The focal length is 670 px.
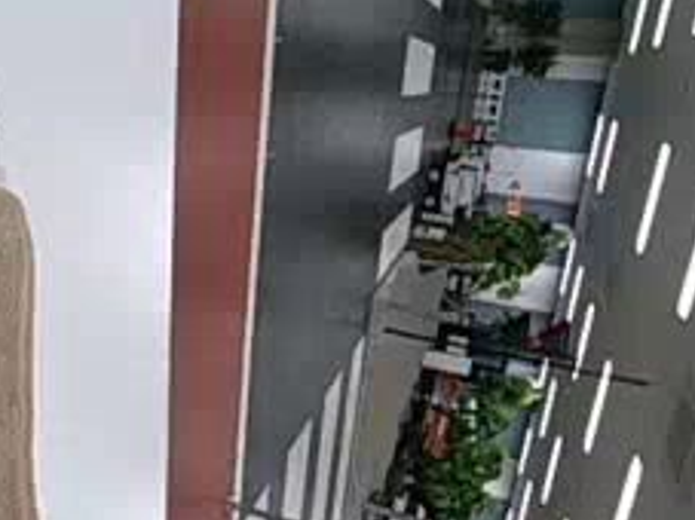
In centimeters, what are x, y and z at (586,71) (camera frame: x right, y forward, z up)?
(494.6, 1513.0, 397.1)

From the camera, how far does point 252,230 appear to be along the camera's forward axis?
3.25 meters

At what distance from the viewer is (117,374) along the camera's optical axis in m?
0.51

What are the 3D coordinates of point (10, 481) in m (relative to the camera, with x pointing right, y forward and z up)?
(-0.209, 0.379, -0.138)

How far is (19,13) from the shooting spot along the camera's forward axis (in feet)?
1.16

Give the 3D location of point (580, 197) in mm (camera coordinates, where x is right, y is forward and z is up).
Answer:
(5026, 15676, 1366)

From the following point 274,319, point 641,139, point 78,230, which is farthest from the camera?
point 641,139

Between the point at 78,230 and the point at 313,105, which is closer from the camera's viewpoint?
the point at 78,230

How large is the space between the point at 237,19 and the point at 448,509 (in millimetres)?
9539

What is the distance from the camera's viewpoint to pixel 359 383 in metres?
6.97

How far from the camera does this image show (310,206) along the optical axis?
13.700 ft

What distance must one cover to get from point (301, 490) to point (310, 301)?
164.1 centimetres

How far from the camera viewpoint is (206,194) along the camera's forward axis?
2720 millimetres

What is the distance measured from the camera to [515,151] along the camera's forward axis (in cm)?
1596.0

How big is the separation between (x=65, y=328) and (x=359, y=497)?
815.9 cm

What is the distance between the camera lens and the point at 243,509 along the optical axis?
345.4 centimetres

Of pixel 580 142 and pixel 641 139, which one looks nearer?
pixel 641 139

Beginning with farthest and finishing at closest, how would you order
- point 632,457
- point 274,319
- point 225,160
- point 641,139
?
point 641,139 > point 632,457 > point 274,319 > point 225,160

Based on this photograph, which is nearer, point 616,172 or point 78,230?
point 78,230

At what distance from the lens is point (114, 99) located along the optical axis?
44.7cm

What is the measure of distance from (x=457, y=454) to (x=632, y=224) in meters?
4.66

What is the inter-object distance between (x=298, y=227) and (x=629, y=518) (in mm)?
4760

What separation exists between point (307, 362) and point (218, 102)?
2499mm
